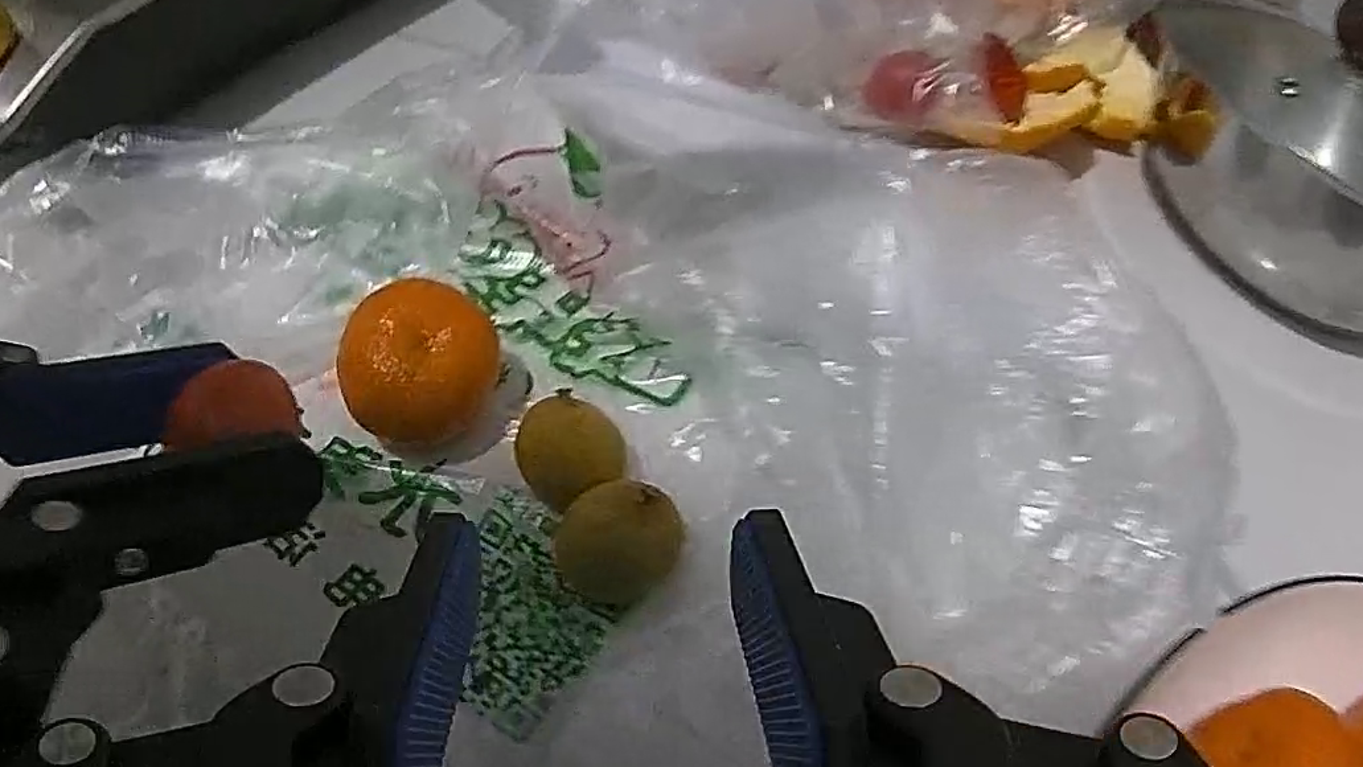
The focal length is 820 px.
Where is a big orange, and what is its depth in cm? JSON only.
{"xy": [421, 345], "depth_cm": 18.3}
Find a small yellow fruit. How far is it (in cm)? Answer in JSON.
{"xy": [567, 447], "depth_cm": 17.5}
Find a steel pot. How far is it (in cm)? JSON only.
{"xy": [1280, 107], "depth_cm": 19.3}
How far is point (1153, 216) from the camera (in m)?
0.258
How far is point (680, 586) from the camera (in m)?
0.165
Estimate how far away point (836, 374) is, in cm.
16.2
